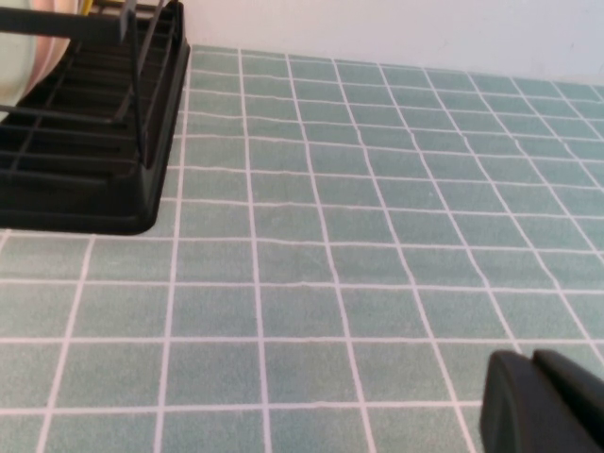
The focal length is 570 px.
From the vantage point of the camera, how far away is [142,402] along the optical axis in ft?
0.832

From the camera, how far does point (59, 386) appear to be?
0.830 feet

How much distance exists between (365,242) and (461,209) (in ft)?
0.286

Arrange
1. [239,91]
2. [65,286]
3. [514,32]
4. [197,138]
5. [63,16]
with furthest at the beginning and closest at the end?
[514,32]
[239,91]
[197,138]
[65,286]
[63,16]

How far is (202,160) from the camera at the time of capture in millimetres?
393

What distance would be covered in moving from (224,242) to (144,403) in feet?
0.366

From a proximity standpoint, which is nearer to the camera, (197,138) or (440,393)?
(440,393)

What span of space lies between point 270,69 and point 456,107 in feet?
0.557

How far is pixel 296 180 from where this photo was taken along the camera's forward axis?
39.4cm

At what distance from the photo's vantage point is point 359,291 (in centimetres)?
32.6

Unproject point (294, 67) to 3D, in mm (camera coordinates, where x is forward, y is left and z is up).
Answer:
(519, 0, 151)

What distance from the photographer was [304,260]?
0.337 m

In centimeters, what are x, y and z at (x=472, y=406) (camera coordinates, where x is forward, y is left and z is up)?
(28.1, -8.7, -8.5)

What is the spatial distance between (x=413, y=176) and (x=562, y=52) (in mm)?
265

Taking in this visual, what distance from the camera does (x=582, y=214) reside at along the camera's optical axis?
42.0cm

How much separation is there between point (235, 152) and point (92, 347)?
0.185 meters

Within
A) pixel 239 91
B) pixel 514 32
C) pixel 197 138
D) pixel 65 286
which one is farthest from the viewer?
pixel 514 32

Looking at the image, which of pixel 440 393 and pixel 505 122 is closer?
pixel 440 393

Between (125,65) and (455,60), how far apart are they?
313 millimetres

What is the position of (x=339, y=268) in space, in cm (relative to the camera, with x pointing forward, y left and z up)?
(33.7, -2.6, -2.1)

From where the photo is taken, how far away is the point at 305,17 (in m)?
0.517

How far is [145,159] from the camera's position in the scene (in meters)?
0.337

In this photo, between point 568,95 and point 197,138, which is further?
point 568,95
